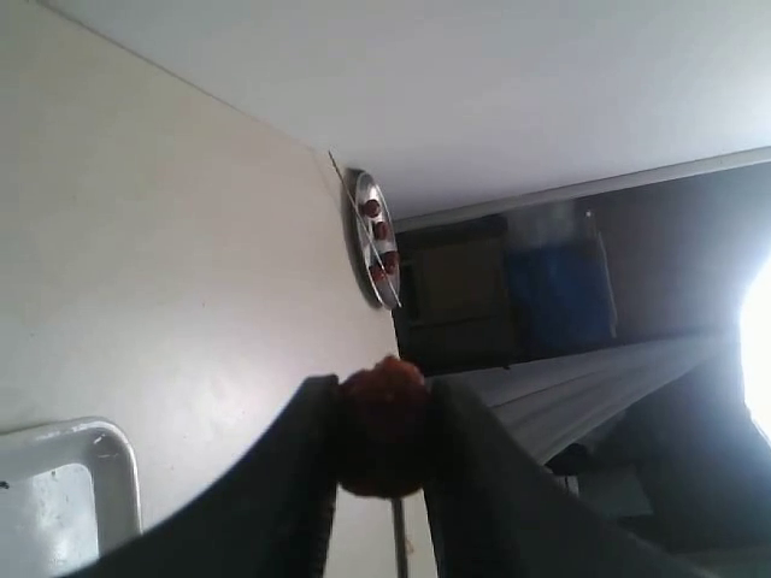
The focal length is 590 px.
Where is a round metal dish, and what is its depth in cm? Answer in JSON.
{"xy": [368, 192], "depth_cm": 85.6}
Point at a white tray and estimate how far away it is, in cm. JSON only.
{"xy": [68, 472], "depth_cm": 27.0}
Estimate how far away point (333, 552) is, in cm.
54.3
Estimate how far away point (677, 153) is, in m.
1.284
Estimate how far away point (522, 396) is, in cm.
234.6
